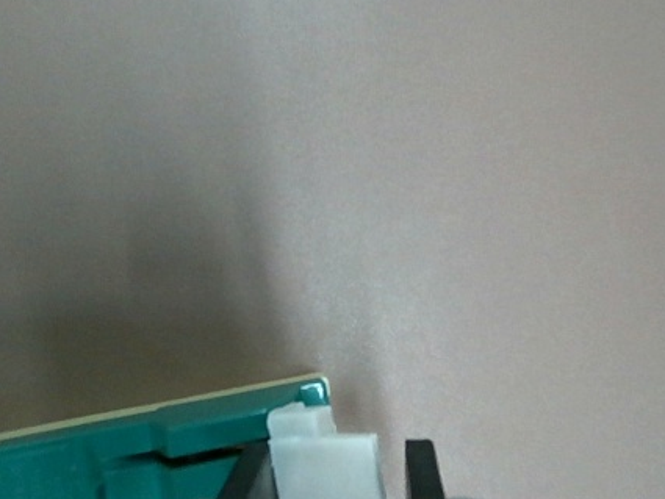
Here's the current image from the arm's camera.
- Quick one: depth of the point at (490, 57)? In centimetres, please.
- Seen from the camera, the point at (490, 57) lies at a depth of 22.9 centimetres.
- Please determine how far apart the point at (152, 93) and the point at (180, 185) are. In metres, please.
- From the point at (152, 93) to the point at (180, 185) it is 0.033 metres.
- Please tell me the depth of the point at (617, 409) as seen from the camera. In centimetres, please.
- Looking through the camera, the point at (617, 409) is about 22.1 centimetres away.
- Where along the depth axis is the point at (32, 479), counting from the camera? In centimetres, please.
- Relative to the camera, the point at (32, 479) sits at a depth of 16.9 centimetres.
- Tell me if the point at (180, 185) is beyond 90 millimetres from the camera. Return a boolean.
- True
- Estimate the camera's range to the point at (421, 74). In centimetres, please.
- From the viewpoint of this photo, the point at (421, 74) is 22.5 centimetres away.
